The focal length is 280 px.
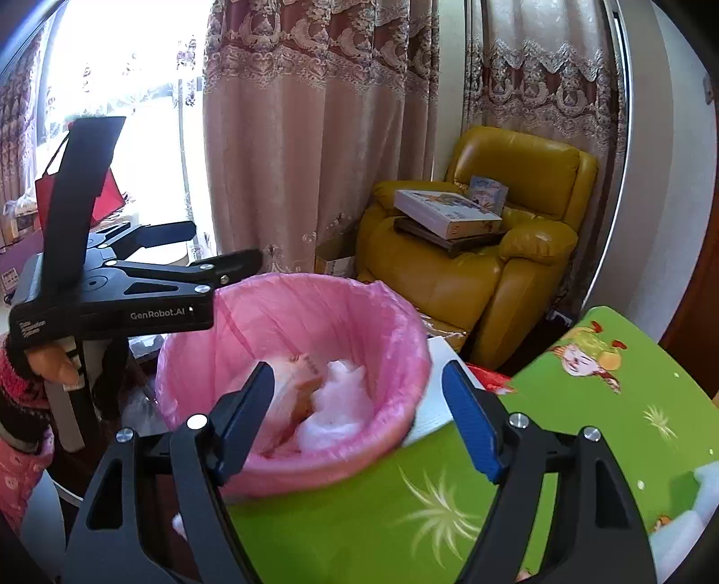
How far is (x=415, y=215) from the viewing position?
0.995m

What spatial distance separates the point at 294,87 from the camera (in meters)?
0.828

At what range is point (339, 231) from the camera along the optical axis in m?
1.392

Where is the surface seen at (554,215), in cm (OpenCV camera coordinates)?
(94.2, -38.5, 105.6)

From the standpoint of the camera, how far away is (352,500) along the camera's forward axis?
0.490 feet

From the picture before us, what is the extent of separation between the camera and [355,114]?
1070 millimetres

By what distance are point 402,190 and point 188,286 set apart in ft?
3.520

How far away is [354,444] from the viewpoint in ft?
0.509

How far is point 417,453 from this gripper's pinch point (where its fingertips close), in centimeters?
10.4

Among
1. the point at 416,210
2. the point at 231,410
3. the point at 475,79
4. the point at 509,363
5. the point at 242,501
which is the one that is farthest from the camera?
the point at 475,79

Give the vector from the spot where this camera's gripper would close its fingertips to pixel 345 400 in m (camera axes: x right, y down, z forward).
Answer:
(-0.015, 0.064, 0.125)

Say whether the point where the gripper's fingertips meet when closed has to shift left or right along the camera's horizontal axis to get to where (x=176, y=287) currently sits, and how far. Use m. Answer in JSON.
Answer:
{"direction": "left", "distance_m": 0.087}

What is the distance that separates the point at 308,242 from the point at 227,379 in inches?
39.31

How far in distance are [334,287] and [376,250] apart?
2.819 ft

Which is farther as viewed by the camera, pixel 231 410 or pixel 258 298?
pixel 258 298

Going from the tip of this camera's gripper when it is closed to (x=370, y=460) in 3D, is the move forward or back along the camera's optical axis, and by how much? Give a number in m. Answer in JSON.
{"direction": "forward", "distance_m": 0.035}

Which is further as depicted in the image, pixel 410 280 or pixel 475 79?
pixel 475 79

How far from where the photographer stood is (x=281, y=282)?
32.1cm

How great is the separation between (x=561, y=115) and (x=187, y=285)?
1.848m

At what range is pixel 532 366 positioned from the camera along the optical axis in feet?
0.812

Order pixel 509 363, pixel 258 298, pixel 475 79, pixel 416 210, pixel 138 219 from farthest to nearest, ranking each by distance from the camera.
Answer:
pixel 475 79 > pixel 509 363 > pixel 416 210 > pixel 138 219 > pixel 258 298

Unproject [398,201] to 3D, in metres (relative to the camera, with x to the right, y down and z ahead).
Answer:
(0.157, -0.378, 1.057)

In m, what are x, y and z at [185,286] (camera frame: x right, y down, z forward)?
(-0.082, -0.004, 0.112)

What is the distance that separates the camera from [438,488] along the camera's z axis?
0.504ft

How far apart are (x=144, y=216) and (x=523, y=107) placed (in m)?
1.979

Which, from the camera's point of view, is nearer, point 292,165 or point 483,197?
point 292,165

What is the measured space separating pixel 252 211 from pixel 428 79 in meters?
1.129
